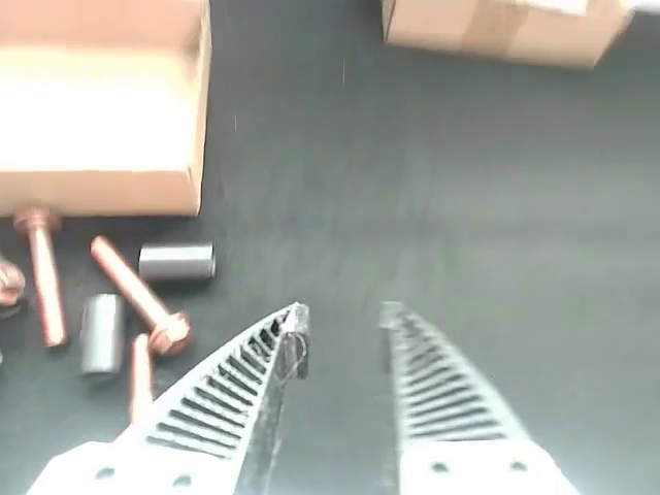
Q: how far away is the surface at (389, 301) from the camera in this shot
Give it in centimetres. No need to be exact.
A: 25 cm
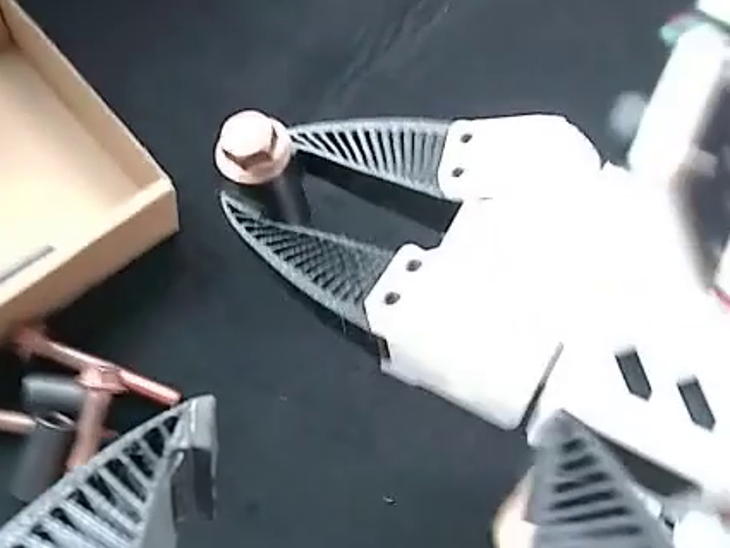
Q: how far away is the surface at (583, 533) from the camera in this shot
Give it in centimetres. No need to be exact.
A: 10 cm
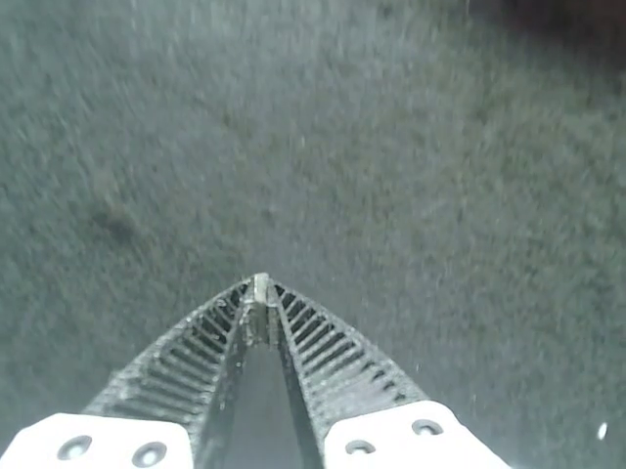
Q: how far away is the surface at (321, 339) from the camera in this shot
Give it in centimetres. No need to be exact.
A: 10 cm
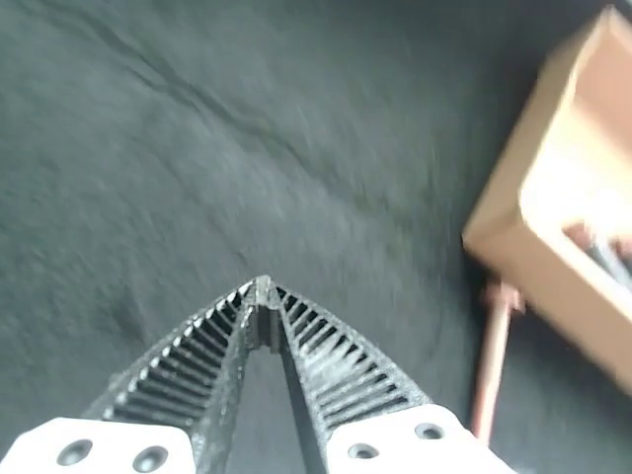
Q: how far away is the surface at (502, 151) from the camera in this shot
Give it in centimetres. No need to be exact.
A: 26 cm
